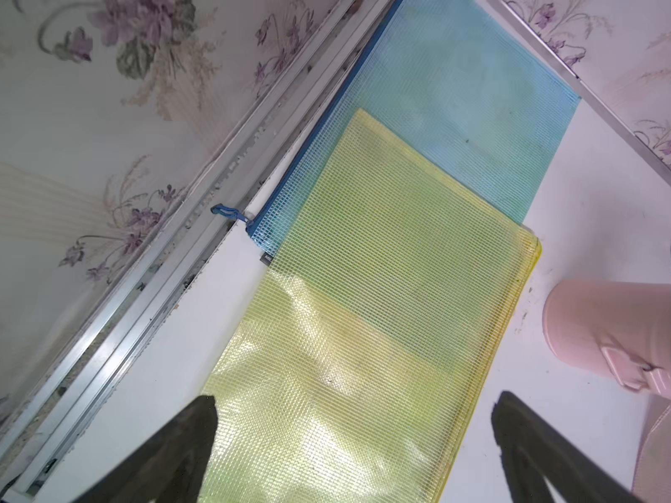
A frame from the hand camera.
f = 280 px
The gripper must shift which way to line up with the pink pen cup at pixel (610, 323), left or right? right
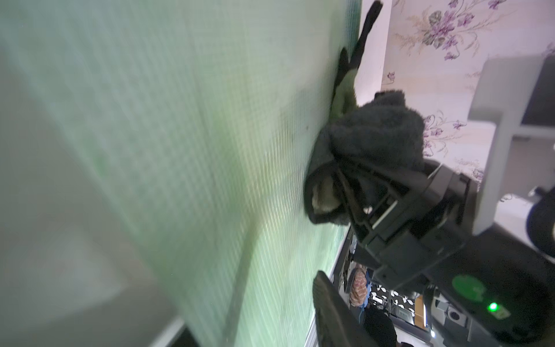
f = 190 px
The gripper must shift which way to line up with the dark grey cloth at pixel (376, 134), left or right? right
